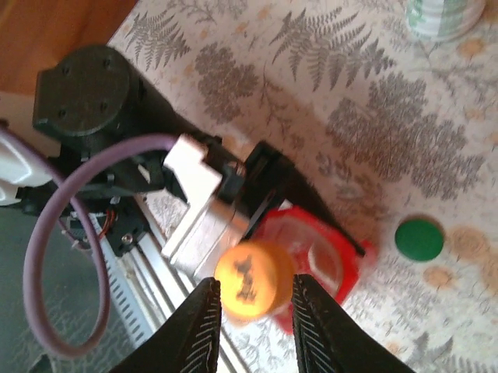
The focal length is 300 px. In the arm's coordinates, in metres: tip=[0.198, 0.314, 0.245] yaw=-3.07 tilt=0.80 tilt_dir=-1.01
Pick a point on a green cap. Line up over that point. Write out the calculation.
Green cap: pixel (419, 238)
Going straight down, the gripper lands at: (275, 286)
Offset right in the picture ≈ 0.056 m
Offset up in the picture ≈ 0.023 m
Picture right, in the arm's axes = (cos(yaw), sin(yaw)) = (cos(-3.07), sin(-3.07)) = (-0.997, -0.072)
Picture up, in the arm's axes = (-sin(yaw), cos(yaw)) = (0.072, -0.997)
Move = offset right · picture right + offset up · picture up = 0.056 · (-0.997, -0.072) + 0.023 · (0.072, -0.997) = (-0.054, -0.027) m
New position = tip + move = (0.198, 0.314) + (-0.054, -0.027) = (0.144, 0.287) m
Length of the move = √((-0.054)² + (-0.027)²) = 0.060 m
Already lined up (within 0.02 m)? 0.060 ≥ 0.02, so no
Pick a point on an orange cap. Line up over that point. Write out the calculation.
Orange cap: pixel (254, 271)
Going straight down, the gripper lands at: (275, 286)
Offset right in the picture ≈ -0.009 m
Offset up in the picture ≈ 0.005 m
Picture right, in the arm's axes = (cos(yaw), sin(yaw)) = (cos(-3.07), sin(-3.07)) = (-0.997, -0.072)
Picture up, in the arm's axes = (-sin(yaw), cos(yaw)) = (0.072, -0.997)
Move = offset right · picture right + offset up · picture up = -0.009 · (-0.997, -0.072) + 0.005 · (0.072, -0.997) = (0.009, -0.004) m
New position = tip + move = (0.198, 0.314) + (0.009, -0.004) = (0.207, 0.310) m
Length of the move = √(0.009² + (-0.004)²) = 0.010 m
Already lined up (within 0.02 m)? 0.010 < 0.02, so yes
